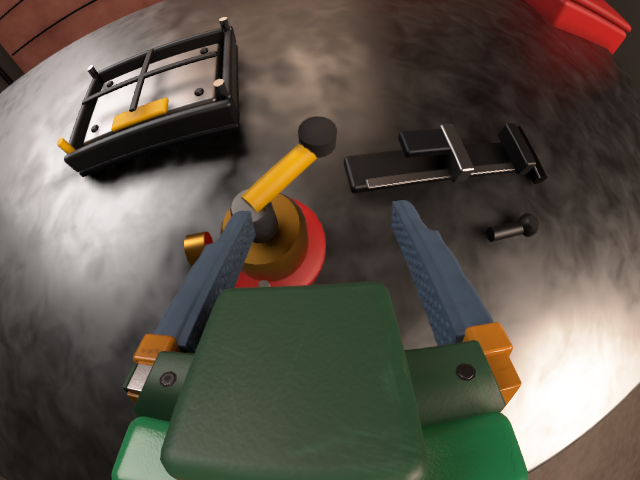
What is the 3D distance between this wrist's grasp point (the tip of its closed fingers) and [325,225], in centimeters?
11.2

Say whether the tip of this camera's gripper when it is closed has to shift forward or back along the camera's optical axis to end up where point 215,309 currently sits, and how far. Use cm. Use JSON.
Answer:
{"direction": "back", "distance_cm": 12.1}

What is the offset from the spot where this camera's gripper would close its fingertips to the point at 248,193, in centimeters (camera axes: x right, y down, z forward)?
(-4.5, -1.6, 0.8)

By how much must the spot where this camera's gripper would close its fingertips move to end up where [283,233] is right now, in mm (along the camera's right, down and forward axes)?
(-28, 8, 46)

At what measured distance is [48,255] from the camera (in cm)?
27.0

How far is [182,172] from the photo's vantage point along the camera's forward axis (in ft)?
0.989

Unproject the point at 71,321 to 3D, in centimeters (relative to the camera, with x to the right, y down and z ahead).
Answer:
(-29.0, 9.5, 24.6)

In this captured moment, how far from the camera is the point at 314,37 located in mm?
379

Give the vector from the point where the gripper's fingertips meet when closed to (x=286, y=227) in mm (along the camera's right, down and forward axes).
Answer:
(-26, 3, 48)

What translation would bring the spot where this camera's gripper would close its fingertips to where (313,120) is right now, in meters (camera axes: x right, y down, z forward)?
(-0.005, -0.066, 0.014)

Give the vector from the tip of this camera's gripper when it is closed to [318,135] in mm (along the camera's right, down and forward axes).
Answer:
(-2, -54, 9)

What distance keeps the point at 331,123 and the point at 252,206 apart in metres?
0.075

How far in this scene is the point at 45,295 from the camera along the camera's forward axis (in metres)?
0.254

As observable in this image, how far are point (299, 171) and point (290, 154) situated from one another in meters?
0.013

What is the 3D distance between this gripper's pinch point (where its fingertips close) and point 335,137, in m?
0.057

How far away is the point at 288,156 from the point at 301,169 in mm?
12

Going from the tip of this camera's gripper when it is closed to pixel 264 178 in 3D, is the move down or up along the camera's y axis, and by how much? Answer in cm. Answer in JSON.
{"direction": "up", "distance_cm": 2.6}

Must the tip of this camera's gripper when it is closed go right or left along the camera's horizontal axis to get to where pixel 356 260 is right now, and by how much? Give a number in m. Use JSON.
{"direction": "right", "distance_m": 0.033}

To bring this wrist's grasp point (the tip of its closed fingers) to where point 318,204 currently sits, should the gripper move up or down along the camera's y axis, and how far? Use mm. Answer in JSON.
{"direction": "up", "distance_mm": 22}

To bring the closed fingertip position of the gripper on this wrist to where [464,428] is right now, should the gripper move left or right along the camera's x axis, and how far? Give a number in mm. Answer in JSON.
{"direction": "right", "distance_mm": 26}
